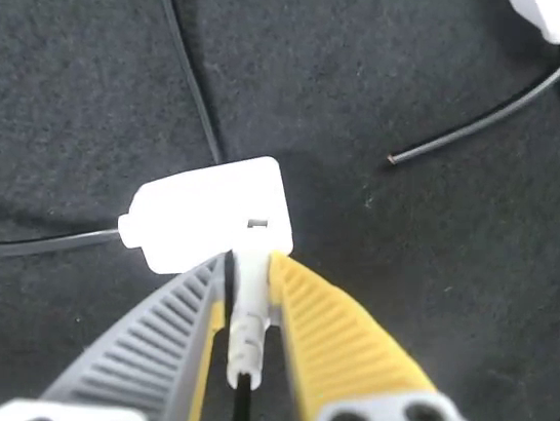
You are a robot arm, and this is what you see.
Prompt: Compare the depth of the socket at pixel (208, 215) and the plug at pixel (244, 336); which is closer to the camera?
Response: the plug

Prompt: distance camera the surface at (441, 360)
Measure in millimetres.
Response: 223 millimetres

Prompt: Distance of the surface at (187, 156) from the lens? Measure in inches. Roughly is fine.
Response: 6 inches

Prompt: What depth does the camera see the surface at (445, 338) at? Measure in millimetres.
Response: 218 millimetres

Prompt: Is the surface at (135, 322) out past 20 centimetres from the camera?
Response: no

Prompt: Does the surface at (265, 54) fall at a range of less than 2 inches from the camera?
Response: no

